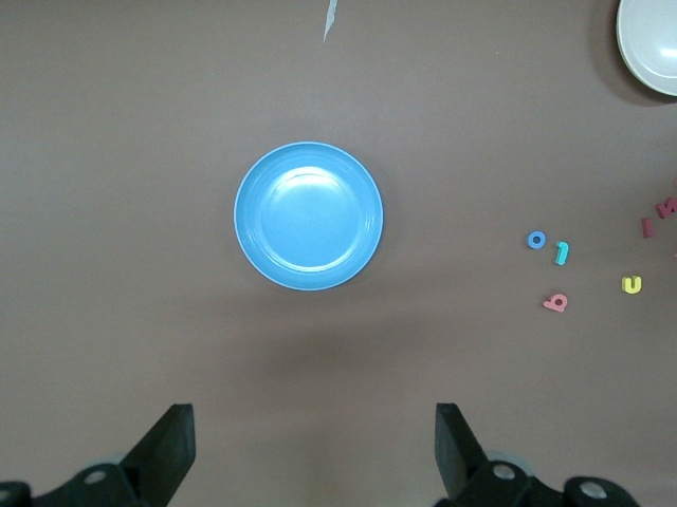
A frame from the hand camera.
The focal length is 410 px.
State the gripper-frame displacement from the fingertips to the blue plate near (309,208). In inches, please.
left: 1.4, up: 3.7 and forward: 16.1
